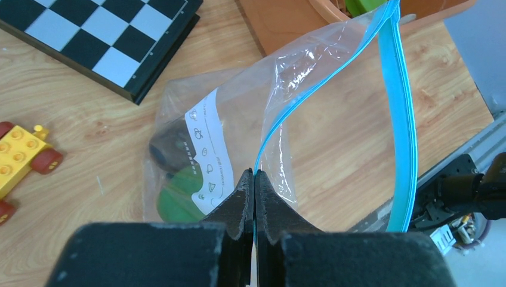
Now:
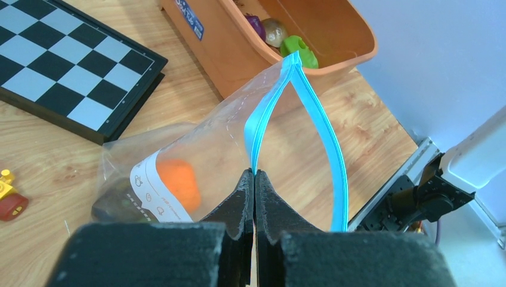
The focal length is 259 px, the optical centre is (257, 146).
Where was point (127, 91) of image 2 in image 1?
[155, 41]
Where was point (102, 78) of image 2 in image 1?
[129, 23]
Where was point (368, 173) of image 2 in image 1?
[421, 149]
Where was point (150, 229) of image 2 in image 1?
on the gripper
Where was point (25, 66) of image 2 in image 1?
[47, 7]
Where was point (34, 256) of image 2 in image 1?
[72, 207]
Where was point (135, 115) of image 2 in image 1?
[165, 66]
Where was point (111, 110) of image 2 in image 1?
[138, 63]
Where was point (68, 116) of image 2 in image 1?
[93, 70]
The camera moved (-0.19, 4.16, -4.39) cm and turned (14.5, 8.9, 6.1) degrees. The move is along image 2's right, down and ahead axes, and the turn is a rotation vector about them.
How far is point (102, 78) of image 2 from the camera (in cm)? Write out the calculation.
Same point in image 1: (129, 23)
Lens distortion: small
Corrected for the turn = (129, 23) rotated by (-14.5, -8.9, -6.1) degrees = (78, 105)
Disparity in y = 105 - 78 = 27 px
Pixels from centre = 105 - 146 = -41 px
Depth = (focal length × move down - pixels from centre × move ahead) / disparity = (259 × 4.16 - (-41) × (-4.39)) / 27 = (1077.44 - 179.99) / 27 = 897.45 / 27 = 33.2 cm
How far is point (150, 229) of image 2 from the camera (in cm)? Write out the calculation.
Same point in image 1: it moves with the camera, so can't triangulate
Depth ≈ 3.4 cm
